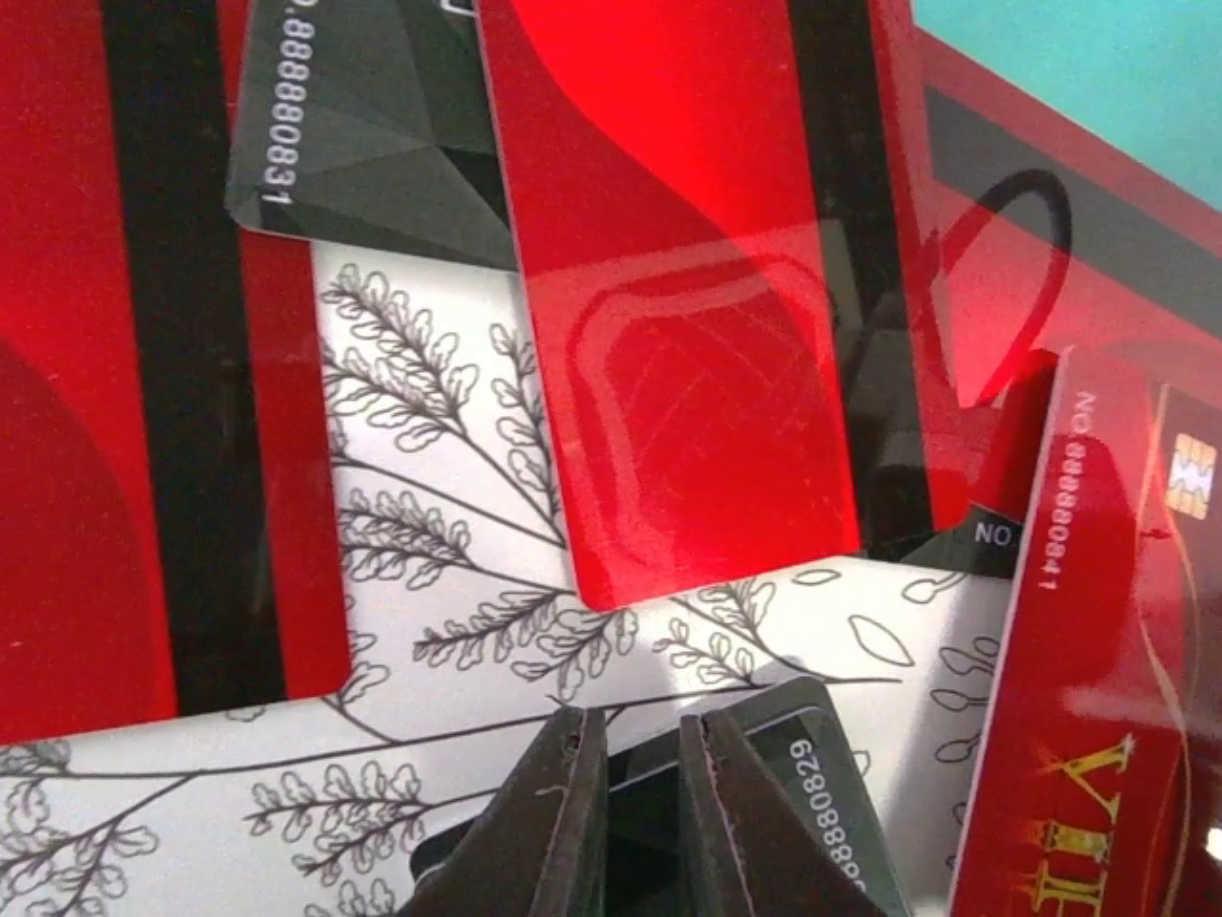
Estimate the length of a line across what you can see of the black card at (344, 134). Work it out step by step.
Real size ≈ 2.7 cm
Edges: (235, 134), (493, 134)
Size in the image = 493 − 235 = 258 px
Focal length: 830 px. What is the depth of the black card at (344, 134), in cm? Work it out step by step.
Distance from the camera = focal length × real size ÷ size in the image = 830 × 2.7 ÷ 258 = 8.7 cm
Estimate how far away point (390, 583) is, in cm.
9.3
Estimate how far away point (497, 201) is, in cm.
9.2
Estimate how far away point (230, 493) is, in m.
0.087
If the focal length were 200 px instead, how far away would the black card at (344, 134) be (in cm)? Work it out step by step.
Distance from the camera = focal length × real size ÷ size in the image = 200 × 2.7 ÷ 258 = 2.1 cm
